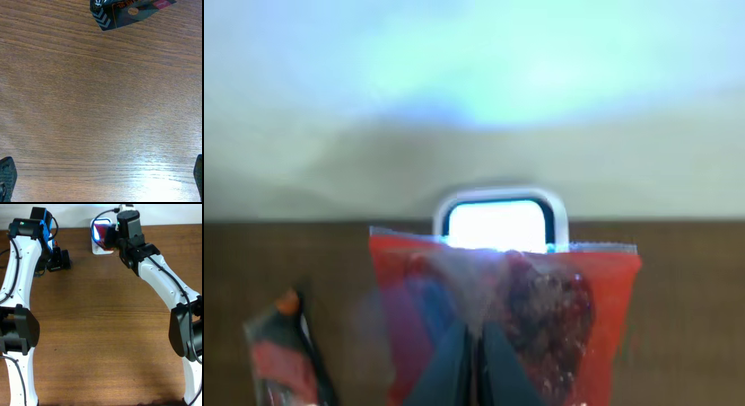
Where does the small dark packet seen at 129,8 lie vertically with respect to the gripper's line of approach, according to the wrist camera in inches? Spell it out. Up by three inches.
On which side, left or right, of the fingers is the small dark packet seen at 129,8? Right.
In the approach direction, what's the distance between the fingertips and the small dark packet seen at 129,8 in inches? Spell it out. Five inches.
